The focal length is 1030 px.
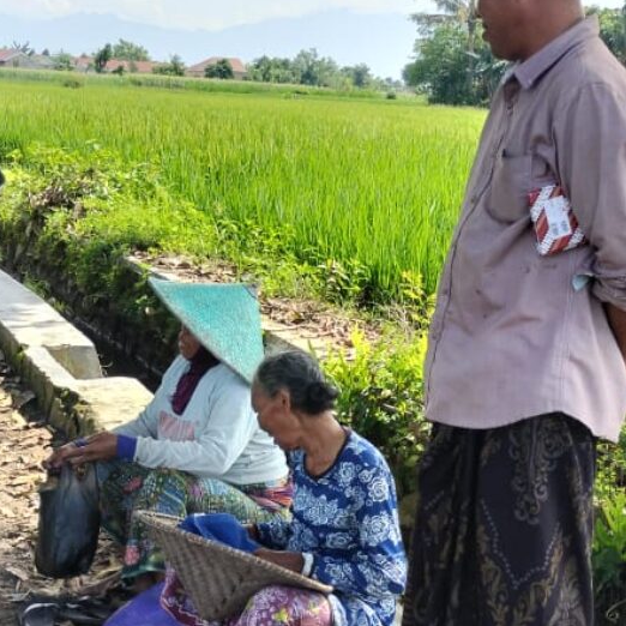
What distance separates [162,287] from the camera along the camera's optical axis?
306 centimetres

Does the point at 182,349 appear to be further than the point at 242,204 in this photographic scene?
No

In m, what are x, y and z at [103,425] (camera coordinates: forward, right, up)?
(3.94, -0.80, -0.43)

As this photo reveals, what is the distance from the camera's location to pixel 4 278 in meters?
6.88

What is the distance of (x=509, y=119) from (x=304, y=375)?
79 cm

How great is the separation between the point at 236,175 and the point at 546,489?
643 centimetres

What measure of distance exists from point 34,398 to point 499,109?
137 inches

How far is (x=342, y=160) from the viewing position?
8.26m

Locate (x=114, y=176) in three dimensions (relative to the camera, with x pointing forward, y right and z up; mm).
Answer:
(8473, -1602, 1092)

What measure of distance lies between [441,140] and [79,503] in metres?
8.39

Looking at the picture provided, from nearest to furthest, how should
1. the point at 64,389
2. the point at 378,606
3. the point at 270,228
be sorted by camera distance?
the point at 378,606 < the point at 64,389 < the point at 270,228

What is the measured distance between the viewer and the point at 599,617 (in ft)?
9.26

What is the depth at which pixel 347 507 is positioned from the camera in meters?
2.44

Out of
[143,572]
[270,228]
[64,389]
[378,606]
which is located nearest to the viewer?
[378,606]

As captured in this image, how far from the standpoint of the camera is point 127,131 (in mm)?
12304

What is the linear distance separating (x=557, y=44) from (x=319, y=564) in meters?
1.33

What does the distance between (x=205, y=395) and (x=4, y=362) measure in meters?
2.92

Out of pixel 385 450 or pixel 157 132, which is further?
pixel 157 132

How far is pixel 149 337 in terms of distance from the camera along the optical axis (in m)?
6.08

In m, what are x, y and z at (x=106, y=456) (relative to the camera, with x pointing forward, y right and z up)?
(2.94, -0.59, -0.41)

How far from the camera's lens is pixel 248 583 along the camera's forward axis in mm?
2323

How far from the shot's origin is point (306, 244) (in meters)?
5.97

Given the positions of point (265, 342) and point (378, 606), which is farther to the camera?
point (265, 342)
